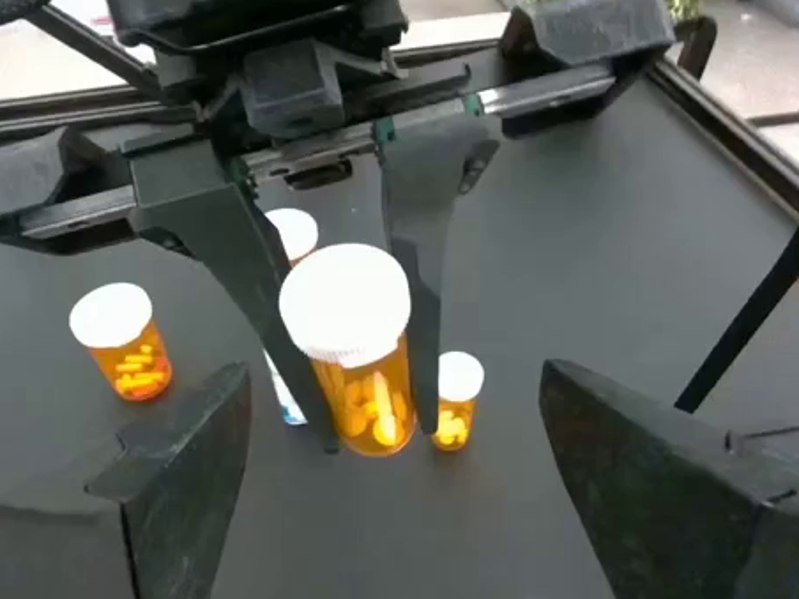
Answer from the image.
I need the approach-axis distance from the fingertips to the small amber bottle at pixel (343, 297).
0.008 metres
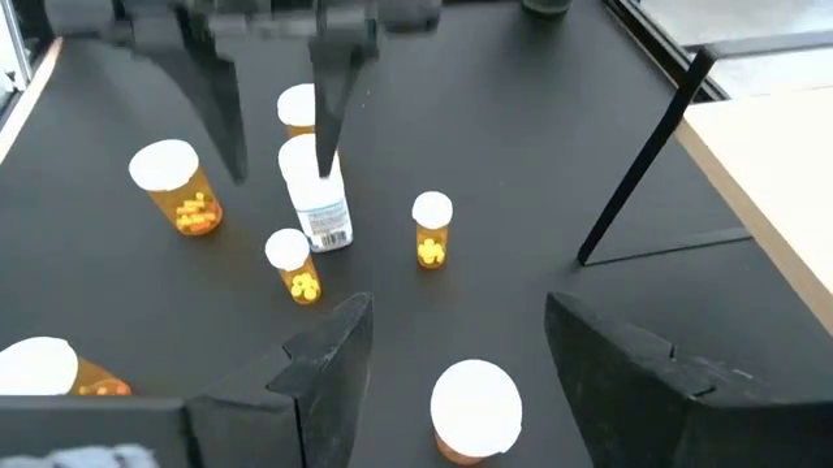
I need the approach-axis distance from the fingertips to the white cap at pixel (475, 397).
0.072 metres
